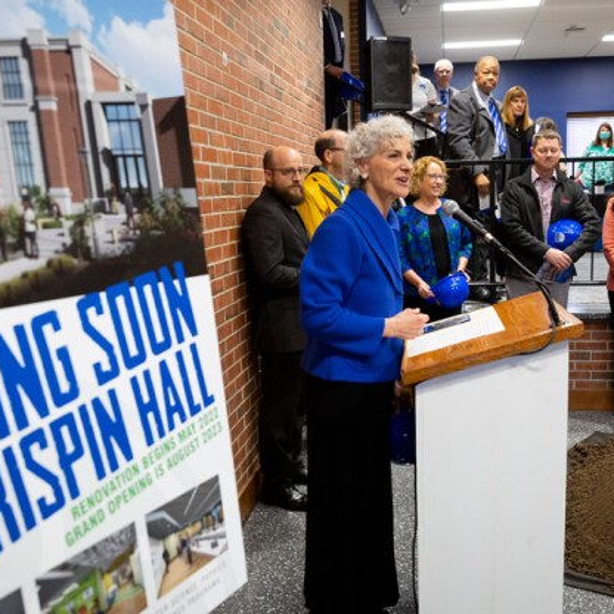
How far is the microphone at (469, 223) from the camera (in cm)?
170.8
